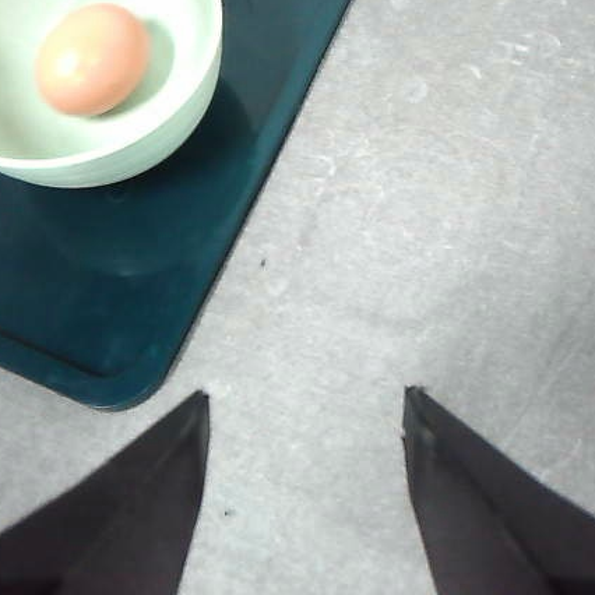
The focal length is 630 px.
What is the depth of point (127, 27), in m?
0.29
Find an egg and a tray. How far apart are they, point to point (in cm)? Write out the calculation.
Egg: at (91, 63), depth ≈ 28.6 cm
Tray: at (76, 288), depth ≈ 28.8 cm
Offset across the image ≈ 10.2 cm
Depth offset = 28.8 - 28.6 = 0.2 cm
Straight-line distance = √(offset across the image² + depth offset²) = √(10.2² + 0.2²) = 10.2 cm
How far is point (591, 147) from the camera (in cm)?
30.0
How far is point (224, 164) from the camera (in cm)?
30.8
